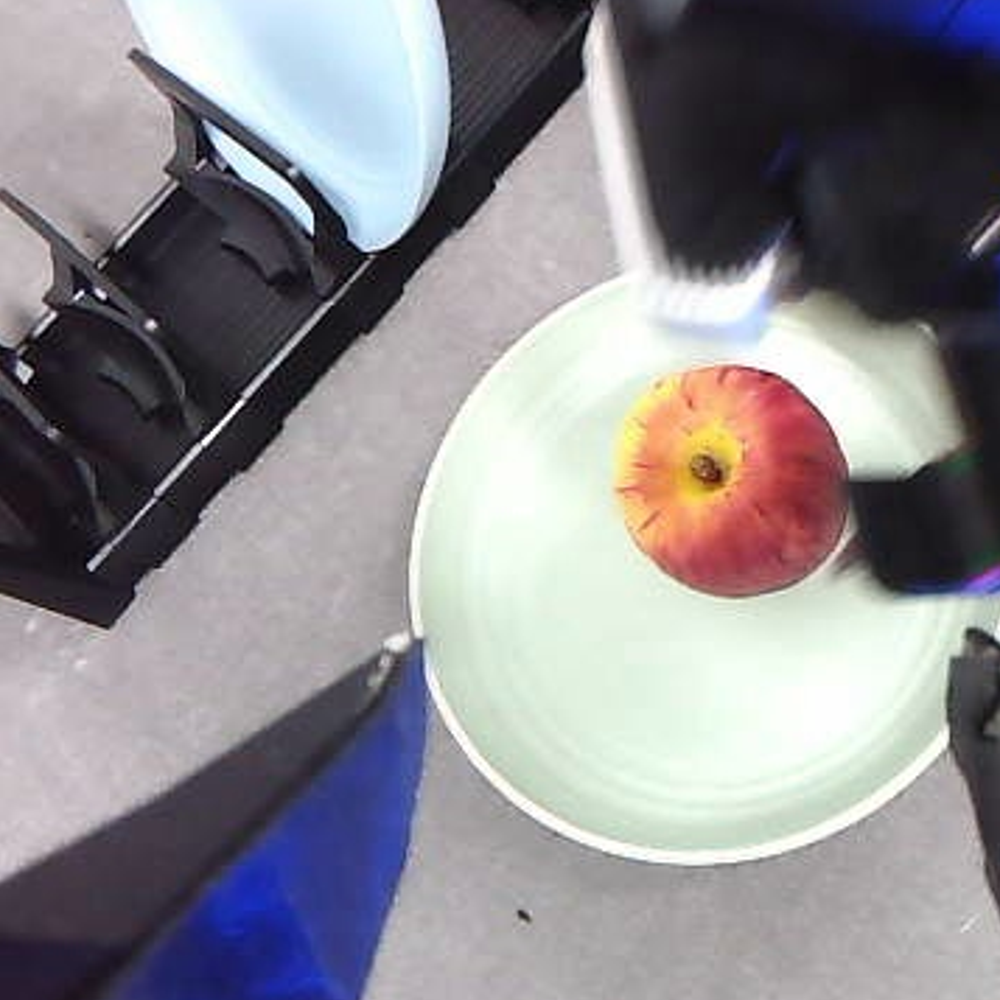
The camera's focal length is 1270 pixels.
If I flick the apple sideways toward whichever left-or-right border of the image is closest, does it go left or right? right
Drag the green plate at pixel x=665, y=724 horizontally toward the nearest side edge of the frame. Which of its sides is at the back, right or left? left
